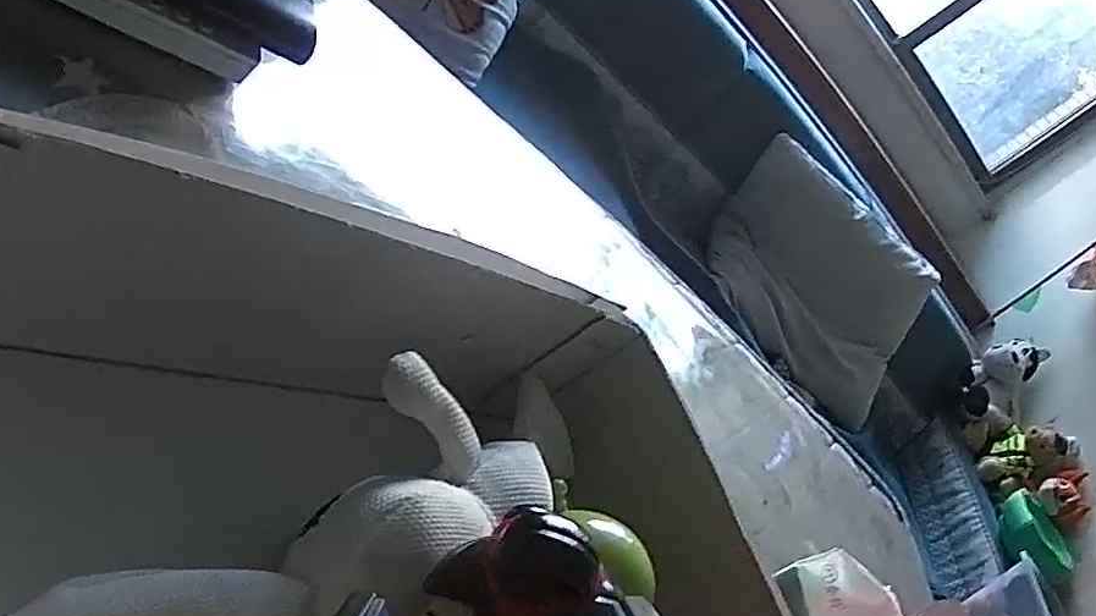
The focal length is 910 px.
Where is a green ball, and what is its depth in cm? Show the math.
Location: (634, 554)
Edge pixels: (592, 511), (651, 598)
Apparent span = sqrt((651 - 592)^2 + (598 - 511)^2) = 105 px
Actual span: about 3.2 cm
Depth = focal length * actual span / apparent span = 910 * 3.2 / 105 = 27.7 cm
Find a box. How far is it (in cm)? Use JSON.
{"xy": [65, 350], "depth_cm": 20.6}
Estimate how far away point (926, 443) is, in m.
2.271
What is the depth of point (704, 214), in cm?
195.9
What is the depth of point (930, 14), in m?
2.506
